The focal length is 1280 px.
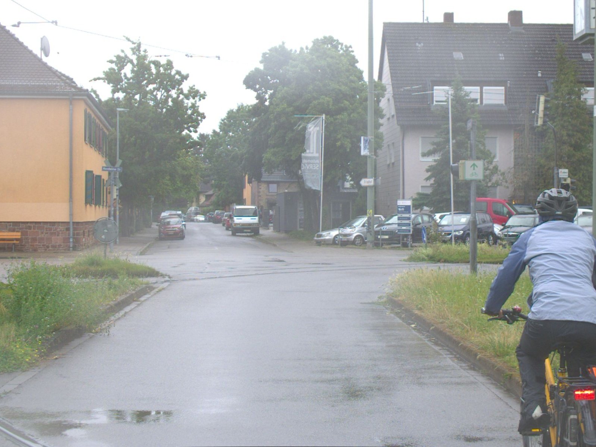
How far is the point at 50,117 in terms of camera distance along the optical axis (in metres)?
54.4

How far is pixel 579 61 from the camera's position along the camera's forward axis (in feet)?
242

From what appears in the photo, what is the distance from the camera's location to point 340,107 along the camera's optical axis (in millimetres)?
71007

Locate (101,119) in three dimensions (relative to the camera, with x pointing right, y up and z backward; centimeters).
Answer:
(-894, 471, -5779)

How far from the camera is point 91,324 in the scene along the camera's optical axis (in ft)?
50.5

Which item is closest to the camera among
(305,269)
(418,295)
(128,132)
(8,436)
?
(8,436)

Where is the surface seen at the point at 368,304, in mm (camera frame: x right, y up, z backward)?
(1257, -1441, -22906)

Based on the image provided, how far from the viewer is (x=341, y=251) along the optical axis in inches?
2209

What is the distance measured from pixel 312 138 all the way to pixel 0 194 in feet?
80.5

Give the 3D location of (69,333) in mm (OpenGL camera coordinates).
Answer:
(-2640, -1261, -14731)

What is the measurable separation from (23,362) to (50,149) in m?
43.0

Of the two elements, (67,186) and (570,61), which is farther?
(570,61)

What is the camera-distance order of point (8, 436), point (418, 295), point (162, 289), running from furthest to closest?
1. point (162, 289)
2. point (418, 295)
3. point (8, 436)

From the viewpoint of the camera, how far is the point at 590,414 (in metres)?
5.41

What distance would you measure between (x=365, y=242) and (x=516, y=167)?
55.7ft

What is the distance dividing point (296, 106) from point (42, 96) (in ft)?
68.6

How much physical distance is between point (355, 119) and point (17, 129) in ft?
73.9

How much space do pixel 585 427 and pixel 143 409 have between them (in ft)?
16.9

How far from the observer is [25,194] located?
5435 cm

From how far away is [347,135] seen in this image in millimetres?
71007

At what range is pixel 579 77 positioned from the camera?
7280 cm

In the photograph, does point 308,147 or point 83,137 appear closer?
point 83,137

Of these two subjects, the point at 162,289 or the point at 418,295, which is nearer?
the point at 418,295
